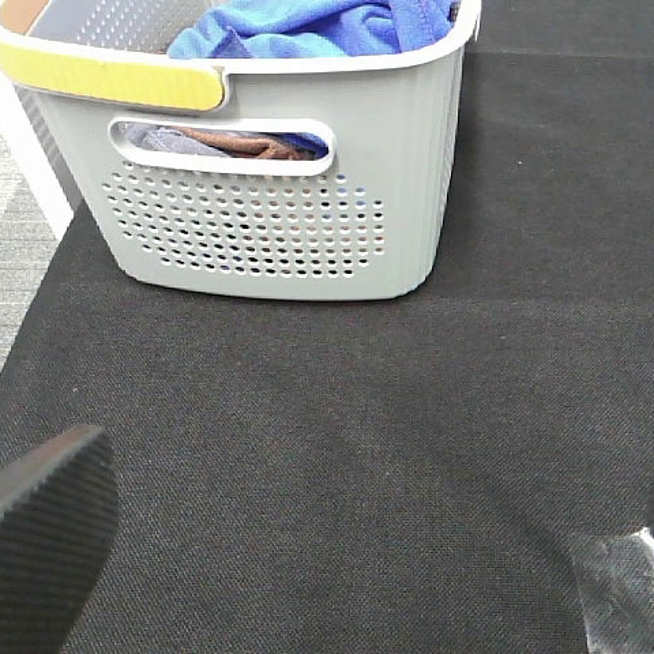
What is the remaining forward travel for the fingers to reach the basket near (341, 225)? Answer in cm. approx. 29.4 cm
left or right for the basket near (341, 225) left
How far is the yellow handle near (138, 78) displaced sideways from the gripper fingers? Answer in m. 0.116 m left
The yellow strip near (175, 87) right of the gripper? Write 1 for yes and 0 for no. 0
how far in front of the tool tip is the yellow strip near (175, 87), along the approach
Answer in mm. approx. 242 mm
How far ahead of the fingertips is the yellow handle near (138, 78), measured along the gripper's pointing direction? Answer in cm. approx. 24.4 cm
